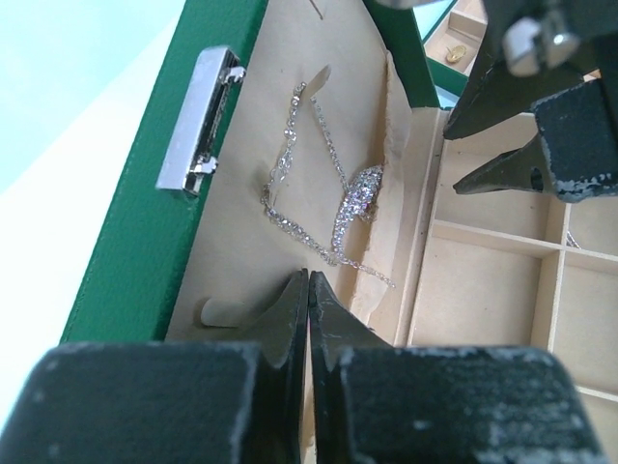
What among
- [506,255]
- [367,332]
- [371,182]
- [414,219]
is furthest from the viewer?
[506,255]

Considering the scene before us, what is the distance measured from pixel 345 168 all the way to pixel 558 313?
0.172 metres

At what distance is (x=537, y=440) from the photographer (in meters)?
0.030

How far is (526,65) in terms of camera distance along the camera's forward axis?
115 mm

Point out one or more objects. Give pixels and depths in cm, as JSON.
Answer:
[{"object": "metal clasp", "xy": [198, 121], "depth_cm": 8.2}]

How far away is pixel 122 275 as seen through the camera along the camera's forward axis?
0.270ft

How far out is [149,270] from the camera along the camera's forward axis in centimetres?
8.2

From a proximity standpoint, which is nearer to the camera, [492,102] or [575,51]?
[575,51]

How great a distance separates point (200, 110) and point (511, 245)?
222 mm

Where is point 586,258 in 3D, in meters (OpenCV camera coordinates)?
(0.165, 0.017, 0.225)

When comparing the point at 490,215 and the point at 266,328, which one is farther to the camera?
the point at 490,215

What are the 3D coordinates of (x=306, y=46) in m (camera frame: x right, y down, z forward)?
(-0.003, -0.067, 0.138)

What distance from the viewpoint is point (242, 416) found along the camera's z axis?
0.033 m

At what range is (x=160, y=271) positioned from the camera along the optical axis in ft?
0.267

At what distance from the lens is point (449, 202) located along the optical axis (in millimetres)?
261

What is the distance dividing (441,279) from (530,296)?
0.182 ft

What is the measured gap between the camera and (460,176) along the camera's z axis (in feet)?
0.843
